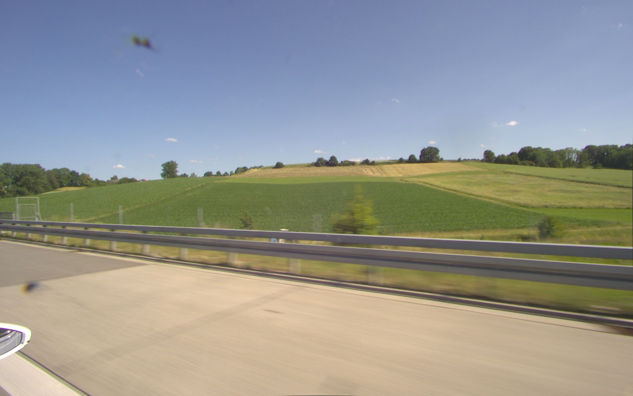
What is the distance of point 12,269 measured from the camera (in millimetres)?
8067

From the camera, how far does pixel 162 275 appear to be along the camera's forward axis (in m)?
7.32

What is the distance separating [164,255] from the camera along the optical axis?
1021cm

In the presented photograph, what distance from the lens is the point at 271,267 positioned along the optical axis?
316 inches

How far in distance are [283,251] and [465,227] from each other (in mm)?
68867

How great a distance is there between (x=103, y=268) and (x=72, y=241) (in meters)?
8.14

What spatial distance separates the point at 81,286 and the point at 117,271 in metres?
1.53

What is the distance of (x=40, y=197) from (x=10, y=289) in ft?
64.0

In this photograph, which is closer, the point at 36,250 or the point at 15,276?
the point at 15,276

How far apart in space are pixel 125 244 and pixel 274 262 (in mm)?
7666

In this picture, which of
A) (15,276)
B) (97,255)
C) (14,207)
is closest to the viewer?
(15,276)

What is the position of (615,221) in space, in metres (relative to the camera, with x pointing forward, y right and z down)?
(78.20, 72.15, 4.04)

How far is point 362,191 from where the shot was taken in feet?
43.8

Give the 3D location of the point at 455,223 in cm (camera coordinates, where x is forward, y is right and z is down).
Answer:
(7623, 3260, 435)

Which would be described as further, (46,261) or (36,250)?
(36,250)

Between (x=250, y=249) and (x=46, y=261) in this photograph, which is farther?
(x=46, y=261)

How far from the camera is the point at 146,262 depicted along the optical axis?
9.23m

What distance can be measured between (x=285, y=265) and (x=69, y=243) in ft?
34.5

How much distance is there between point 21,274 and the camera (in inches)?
289

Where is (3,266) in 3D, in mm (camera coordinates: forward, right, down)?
(8475, -8214, 1560)

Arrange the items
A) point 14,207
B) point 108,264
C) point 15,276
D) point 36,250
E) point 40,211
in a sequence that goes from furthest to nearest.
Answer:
point 40,211
point 14,207
point 36,250
point 108,264
point 15,276

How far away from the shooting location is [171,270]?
25.9 feet

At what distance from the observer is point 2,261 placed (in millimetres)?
9250
